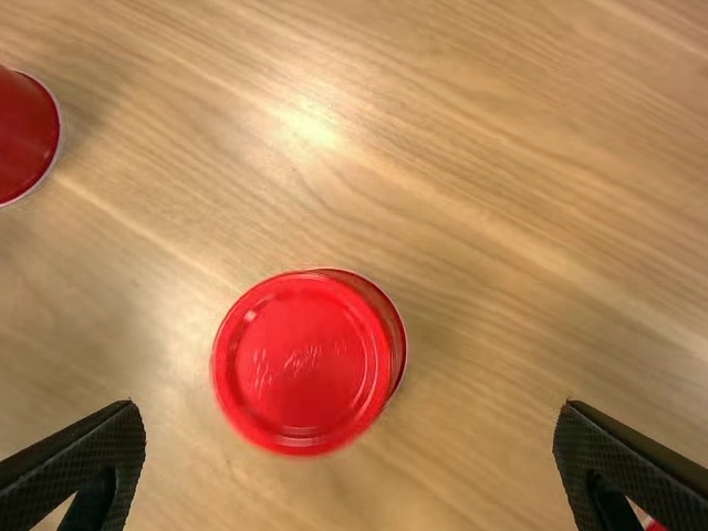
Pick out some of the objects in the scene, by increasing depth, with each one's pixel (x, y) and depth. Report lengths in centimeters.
- red plastic cup: [304, 363], 14.4 cm
- red plastic cup: [30, 128], 25.9 cm

